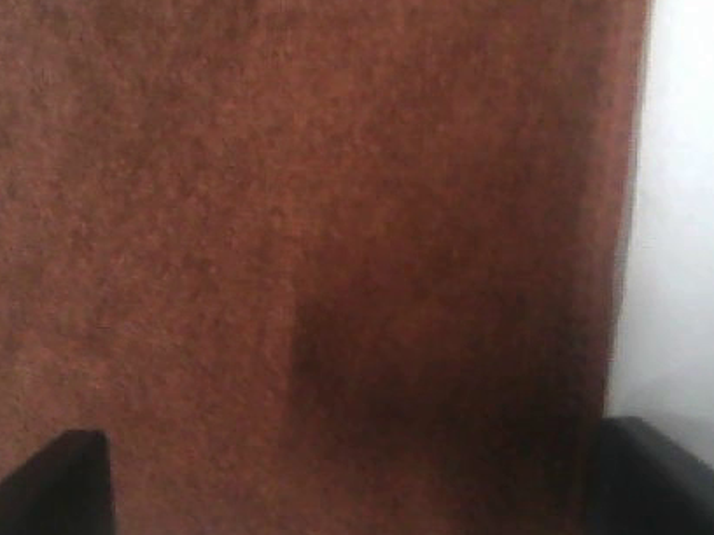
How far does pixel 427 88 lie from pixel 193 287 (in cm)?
5.4

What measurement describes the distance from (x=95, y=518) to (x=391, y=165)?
0.062m

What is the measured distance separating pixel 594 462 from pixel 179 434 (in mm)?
73

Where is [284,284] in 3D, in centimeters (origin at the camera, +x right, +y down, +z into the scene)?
(-1.2, 0.3, 14.1)

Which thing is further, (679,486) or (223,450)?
(223,450)

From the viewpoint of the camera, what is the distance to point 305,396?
14.2 cm

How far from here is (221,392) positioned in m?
0.151

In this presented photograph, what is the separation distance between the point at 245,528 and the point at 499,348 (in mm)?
60

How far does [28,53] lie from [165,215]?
0.040m

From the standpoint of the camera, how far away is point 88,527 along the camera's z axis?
0.108 metres

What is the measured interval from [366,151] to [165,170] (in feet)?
0.126

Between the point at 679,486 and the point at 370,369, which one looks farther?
the point at 370,369

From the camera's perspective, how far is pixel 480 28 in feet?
0.393

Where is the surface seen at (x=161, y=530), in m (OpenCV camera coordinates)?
(-0.036, 0.049, 0.163)

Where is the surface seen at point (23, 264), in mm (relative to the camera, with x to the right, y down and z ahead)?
(-64, -1, 168)

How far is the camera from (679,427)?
4.57 inches

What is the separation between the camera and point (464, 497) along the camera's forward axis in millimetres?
133

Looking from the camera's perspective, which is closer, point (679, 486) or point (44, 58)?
point (679, 486)

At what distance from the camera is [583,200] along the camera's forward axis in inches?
4.59

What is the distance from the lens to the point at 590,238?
0.117m

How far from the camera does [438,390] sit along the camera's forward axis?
0.131 metres
